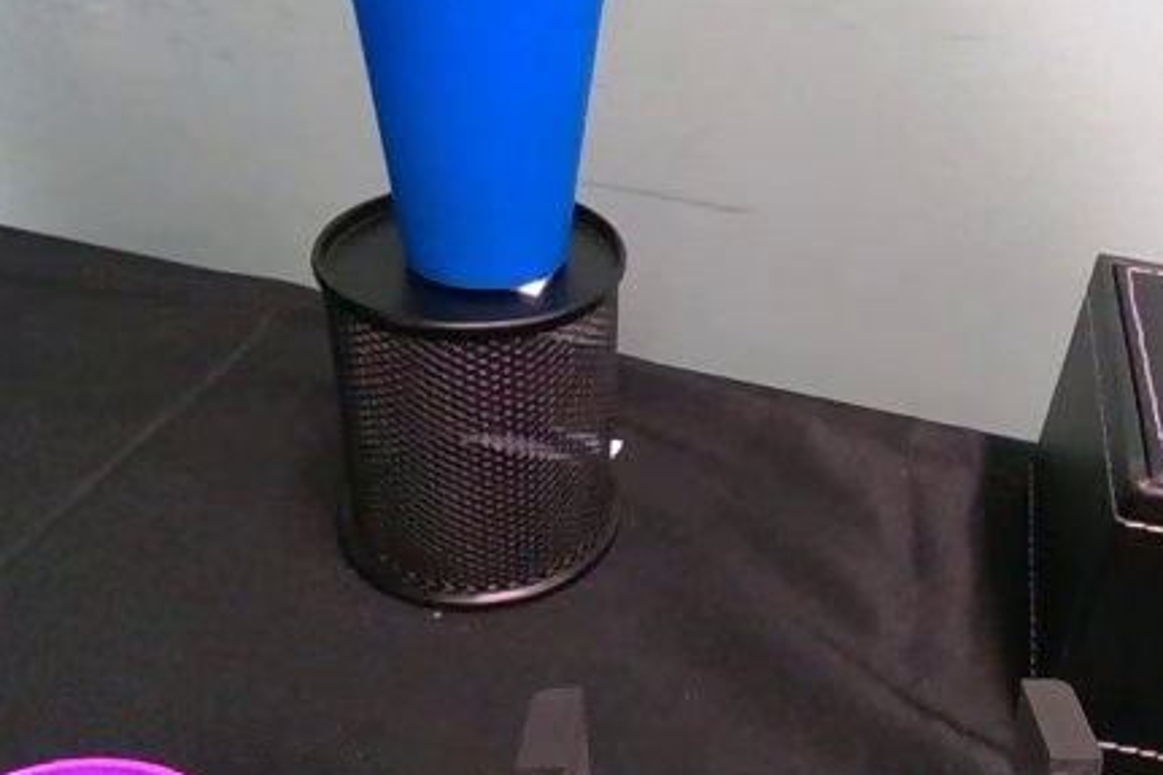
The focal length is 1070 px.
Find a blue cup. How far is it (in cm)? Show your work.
Location: (476, 17)
Edge pixels: (376, 105), (586, 105)
Size in the image = 586 - 376 = 210 px
Actual size ≈ 4.9 cm
Distance from the camera = focal length · actual size / size in the image = 1070 · 4.9 / 210 = 25.0 cm
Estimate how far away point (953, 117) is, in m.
0.61
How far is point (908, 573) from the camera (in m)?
0.34
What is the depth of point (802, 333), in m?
0.71
